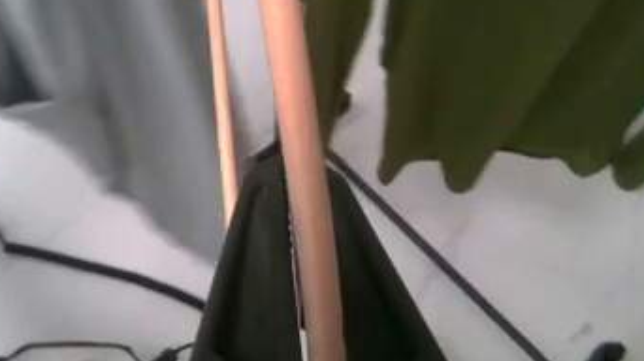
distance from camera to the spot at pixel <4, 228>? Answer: approximately 116.2 centimeters
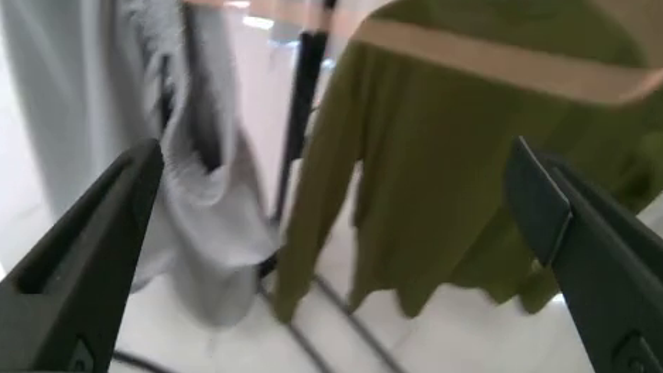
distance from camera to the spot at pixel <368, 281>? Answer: approximately 79.5 centimeters
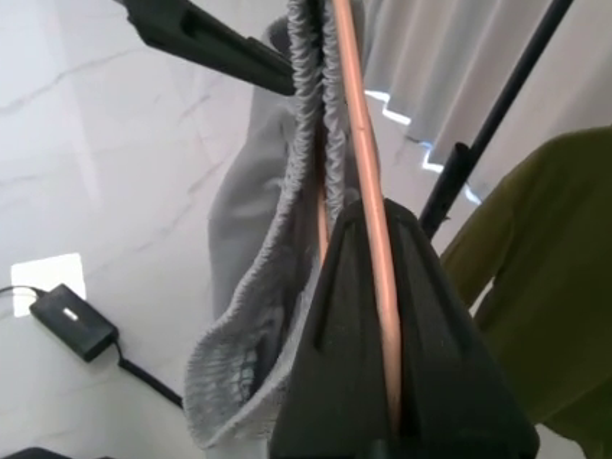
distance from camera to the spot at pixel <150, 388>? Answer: approximately 114.4 centimeters
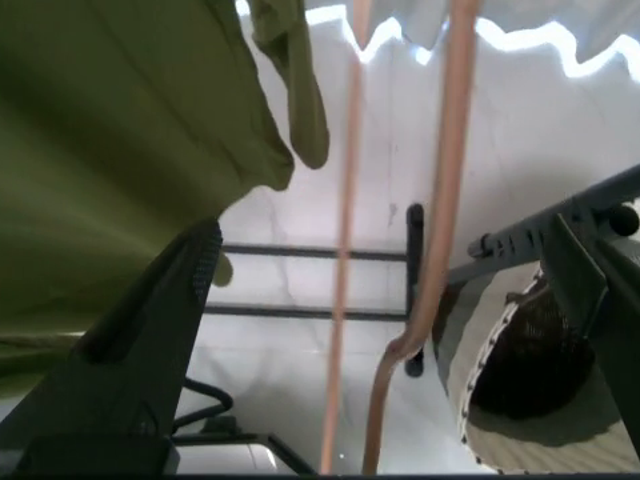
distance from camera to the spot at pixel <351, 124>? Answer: approximately 110.1 centimeters
